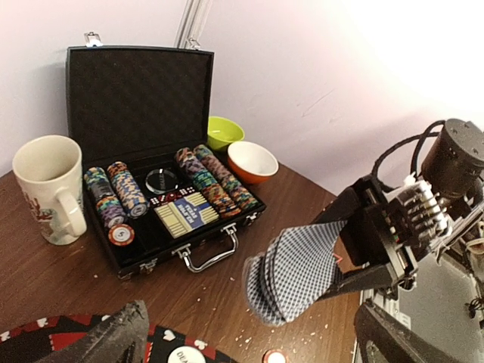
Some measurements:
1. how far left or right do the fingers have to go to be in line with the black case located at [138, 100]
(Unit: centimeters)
left 20.9 cm
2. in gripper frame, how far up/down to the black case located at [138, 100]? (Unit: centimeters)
up 5.9 cm
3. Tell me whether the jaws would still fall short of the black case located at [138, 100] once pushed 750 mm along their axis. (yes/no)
no
